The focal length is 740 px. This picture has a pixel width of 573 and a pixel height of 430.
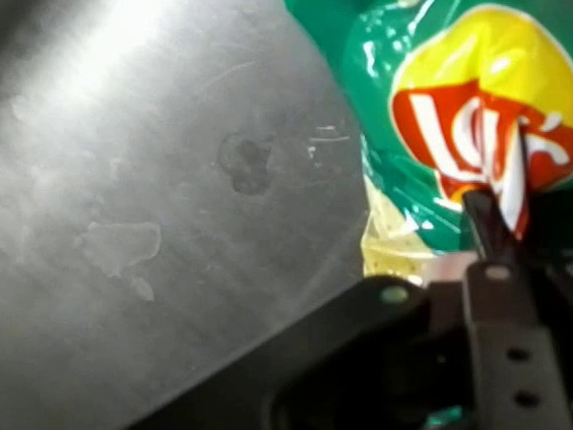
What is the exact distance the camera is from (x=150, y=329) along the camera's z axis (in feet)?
1.023

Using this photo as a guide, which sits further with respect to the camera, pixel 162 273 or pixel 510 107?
pixel 162 273

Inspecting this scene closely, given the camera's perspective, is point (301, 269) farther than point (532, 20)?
Yes

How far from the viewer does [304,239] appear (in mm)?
273

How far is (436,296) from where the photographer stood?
0.403 feet

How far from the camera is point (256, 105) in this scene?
25.2 cm

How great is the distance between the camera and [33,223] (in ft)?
0.978

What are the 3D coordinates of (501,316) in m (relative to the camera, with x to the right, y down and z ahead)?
(0.031, 0.015, 0.106)

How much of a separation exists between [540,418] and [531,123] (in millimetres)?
70

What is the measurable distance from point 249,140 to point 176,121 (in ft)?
0.088

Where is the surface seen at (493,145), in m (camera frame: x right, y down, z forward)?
(0.040, -0.013, 0.140)

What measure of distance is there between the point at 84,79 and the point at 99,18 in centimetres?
2.4

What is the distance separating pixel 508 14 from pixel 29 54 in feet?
0.600

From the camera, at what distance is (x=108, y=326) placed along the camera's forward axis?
31.4 cm

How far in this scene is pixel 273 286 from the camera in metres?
0.287

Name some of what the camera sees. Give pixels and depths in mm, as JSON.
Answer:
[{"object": "packet", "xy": [494, 59], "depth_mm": 135}, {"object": "basin floor", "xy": [215, 135], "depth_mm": 262}]

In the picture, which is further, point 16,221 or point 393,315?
point 16,221

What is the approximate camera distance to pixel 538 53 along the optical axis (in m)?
0.132
